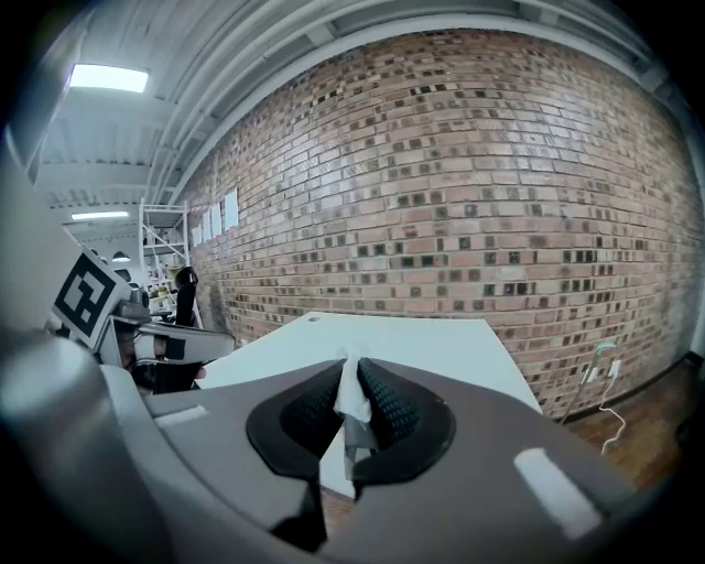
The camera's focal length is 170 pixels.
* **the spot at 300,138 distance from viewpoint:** 744 mm
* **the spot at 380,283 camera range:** 700 mm
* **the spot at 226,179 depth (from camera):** 1093 mm
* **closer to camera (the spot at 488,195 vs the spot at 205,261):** The spot at 488,195
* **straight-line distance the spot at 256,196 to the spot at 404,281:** 1064 mm
